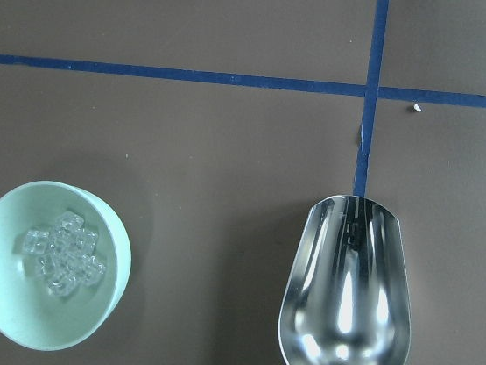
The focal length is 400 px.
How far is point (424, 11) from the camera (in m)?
0.335
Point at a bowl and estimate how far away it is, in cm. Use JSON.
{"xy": [38, 320], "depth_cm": 35.1}
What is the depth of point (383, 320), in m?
0.299
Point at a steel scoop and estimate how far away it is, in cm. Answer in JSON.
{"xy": [344, 314], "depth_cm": 30.4}
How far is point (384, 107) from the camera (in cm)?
33.7
